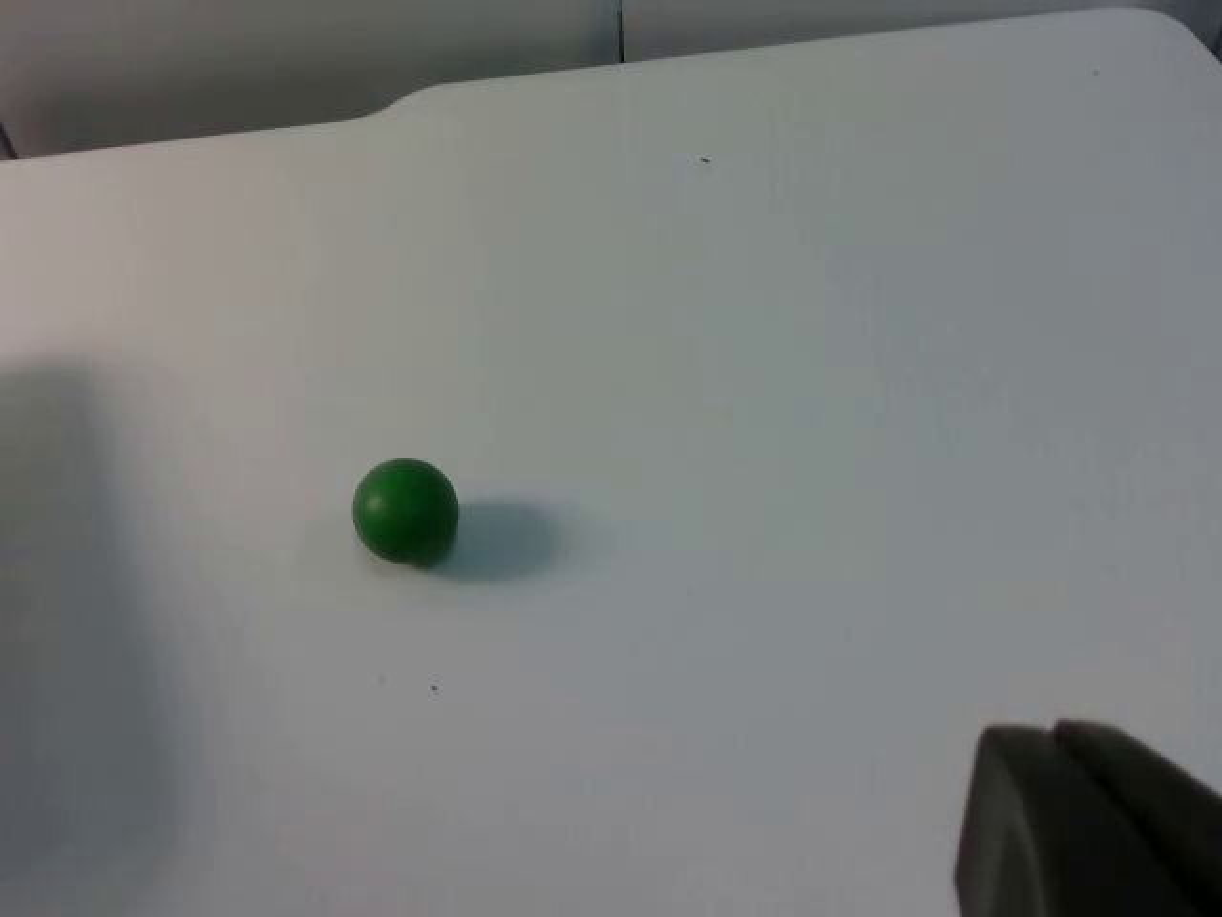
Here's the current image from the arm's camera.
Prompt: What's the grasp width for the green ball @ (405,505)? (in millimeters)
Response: Best guess: 40 mm.

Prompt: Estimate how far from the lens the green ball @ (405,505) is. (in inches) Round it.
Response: That's 18 in.

